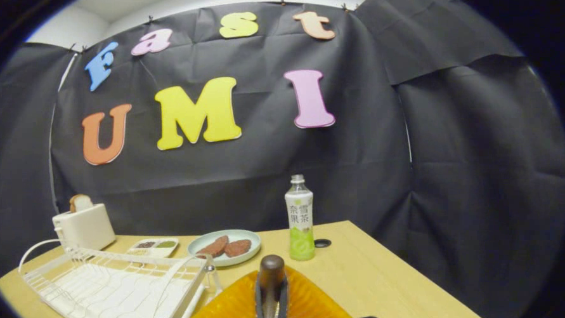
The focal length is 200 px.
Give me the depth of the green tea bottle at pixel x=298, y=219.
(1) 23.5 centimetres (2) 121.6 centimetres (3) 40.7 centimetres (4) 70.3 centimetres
(3) 40.7 centimetres
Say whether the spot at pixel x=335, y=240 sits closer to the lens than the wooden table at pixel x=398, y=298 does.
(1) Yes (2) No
(2) No
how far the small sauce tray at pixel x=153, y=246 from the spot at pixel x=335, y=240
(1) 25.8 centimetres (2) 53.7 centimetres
(2) 53.7 centimetres
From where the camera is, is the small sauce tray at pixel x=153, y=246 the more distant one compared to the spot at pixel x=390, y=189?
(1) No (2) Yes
(1) No
